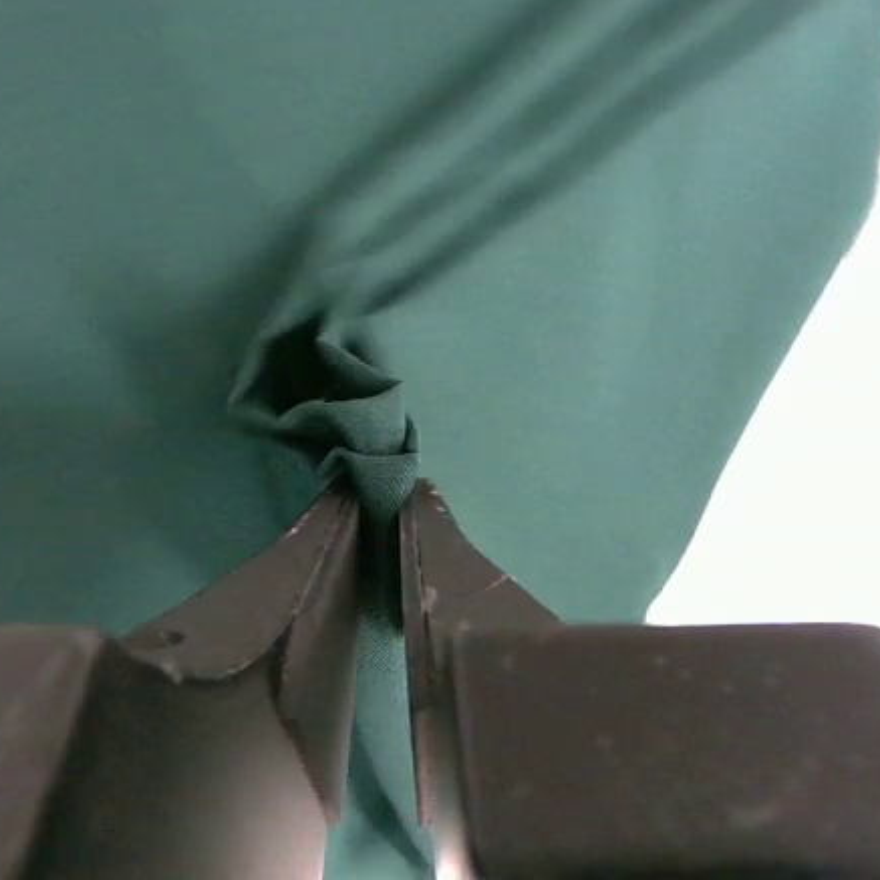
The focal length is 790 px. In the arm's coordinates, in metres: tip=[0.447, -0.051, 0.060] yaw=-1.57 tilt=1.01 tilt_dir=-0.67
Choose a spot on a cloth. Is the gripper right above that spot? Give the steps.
Cloth: at (361, 415)
Where the gripper would land: (283, 462)
Offset right in the image ~ -0.010 m (measured parallel to the ground, though from here the point appears right of the landing spot)
Offset up in the image ~ 0.016 m
Image right, in the arm's axes = (cos(yaw), sin(yaw)) = (cos(-1.57), sin(-1.57)) = (0.001, -1.000)
Image up, in the arm's axes = (-sin(yaw), cos(yaw)) = (1.000, 0.001)
Move = offset right * image right + offset up * image up = -0.010 * (0.001, -1.000) + 0.016 * (1.000, 0.001) = (0.016, 0.010) m
Goal = tip + move = (0.447, -0.051) + (0.016, 0.010) = (0.463, -0.041) m
Length of the move = sqrt(0.016**2 + 0.010**2) = 0.019 m
Lined up (within 0.02 m)? 0.019 < 0.02, so yes
